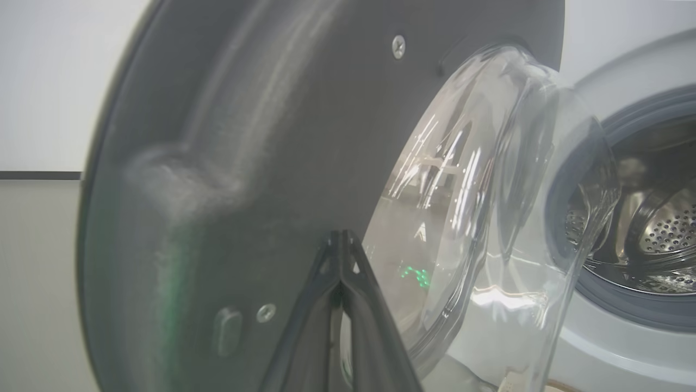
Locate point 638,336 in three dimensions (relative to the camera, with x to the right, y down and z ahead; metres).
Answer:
(0.449, 0.192, 0.386)

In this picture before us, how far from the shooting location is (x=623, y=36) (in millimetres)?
298

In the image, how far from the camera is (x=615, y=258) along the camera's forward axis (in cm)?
38.8

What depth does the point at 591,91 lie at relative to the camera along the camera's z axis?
33.1 centimetres

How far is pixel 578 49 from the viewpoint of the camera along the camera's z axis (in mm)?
327

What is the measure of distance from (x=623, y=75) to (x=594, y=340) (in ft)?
1.30

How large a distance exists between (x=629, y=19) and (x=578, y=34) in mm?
51

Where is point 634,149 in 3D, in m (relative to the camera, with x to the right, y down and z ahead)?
(0.377, -0.082, 0.332)

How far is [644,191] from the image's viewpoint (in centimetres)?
34.7

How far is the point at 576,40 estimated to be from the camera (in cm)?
32.6

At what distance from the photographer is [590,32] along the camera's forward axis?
0.32 meters

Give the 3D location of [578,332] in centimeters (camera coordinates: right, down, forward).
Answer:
(38.3, 20.0, 42.8)

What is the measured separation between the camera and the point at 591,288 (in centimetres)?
41.4

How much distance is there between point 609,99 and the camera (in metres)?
0.32
